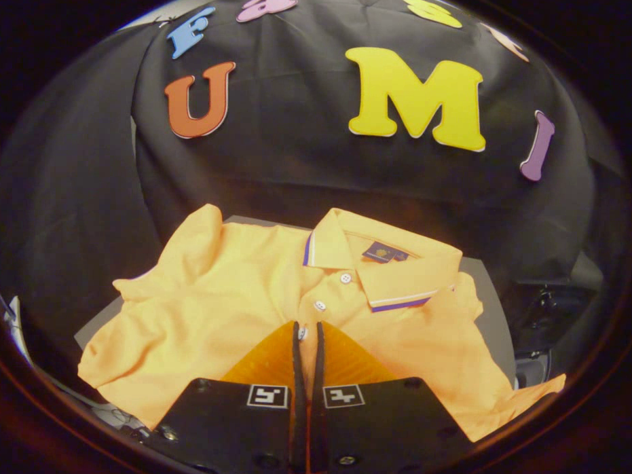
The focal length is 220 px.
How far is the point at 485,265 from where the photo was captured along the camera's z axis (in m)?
0.623

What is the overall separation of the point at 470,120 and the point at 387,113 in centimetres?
22.5

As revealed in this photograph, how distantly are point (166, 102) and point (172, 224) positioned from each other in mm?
566

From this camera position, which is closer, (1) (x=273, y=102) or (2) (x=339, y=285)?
(2) (x=339, y=285)

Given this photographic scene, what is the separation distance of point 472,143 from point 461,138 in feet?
0.111

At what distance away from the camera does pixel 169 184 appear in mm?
671

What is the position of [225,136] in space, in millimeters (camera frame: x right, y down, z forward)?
(-267, -345, 542)

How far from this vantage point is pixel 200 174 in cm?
63.4

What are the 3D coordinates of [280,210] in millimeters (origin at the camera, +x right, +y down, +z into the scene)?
(-108, -95, 662)

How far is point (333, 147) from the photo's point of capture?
0.512m

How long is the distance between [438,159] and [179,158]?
80.9cm

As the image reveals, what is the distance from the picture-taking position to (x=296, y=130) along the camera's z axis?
1.637 feet

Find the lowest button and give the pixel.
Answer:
(303,333)

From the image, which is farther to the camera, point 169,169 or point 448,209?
point 169,169

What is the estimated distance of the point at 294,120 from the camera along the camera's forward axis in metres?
0.483

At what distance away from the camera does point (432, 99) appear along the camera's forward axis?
1.170 feet

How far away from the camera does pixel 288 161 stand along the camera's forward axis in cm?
56.1

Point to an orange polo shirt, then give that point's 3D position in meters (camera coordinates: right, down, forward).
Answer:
(251, 311), at (-0.051, 0.067, 0.158)
